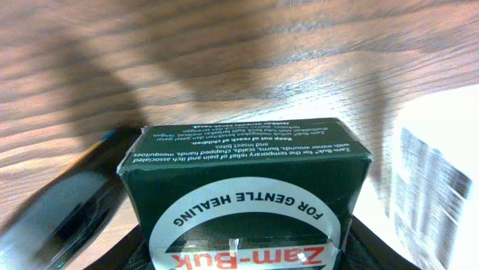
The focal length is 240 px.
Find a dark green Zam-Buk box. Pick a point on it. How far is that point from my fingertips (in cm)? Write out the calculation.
Where the fingertips would meet: at (239, 222), depth ≈ 9.5 cm
Dark green Zam-Buk box: at (243, 188), depth ≈ 6.0 cm
Forward = object depth - fingertip depth = 6.0 - 9.5 = -3.5 cm
Right of the fingertips ≈ 0.1 cm
Down from the fingertips ≈ -2.1 cm
Total distance = √(forward² + right² + down²) = √((-3.5)² + 0.1² + (-2.1)²) = 4.1 cm
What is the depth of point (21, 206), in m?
0.100
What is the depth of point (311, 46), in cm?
13.5
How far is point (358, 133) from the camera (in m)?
0.157
